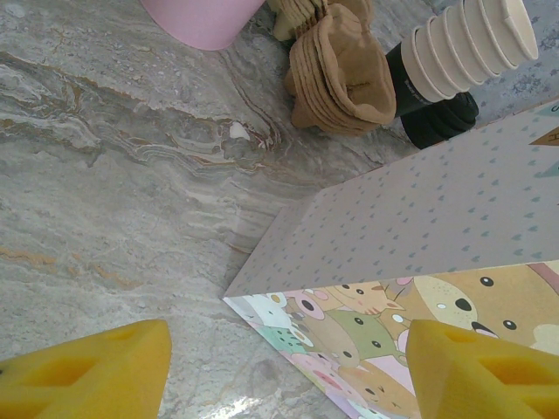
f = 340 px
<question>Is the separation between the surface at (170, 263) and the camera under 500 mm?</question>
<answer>Yes.</answer>
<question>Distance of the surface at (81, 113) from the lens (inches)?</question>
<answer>9.5 in.</answer>
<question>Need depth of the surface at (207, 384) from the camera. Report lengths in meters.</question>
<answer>0.248 m.</answer>
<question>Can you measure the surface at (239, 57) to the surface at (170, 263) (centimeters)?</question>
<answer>22.1 cm.</answer>
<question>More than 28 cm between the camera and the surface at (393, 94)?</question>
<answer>Yes.</answer>
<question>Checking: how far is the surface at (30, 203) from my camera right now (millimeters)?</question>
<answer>209 mm.</answer>
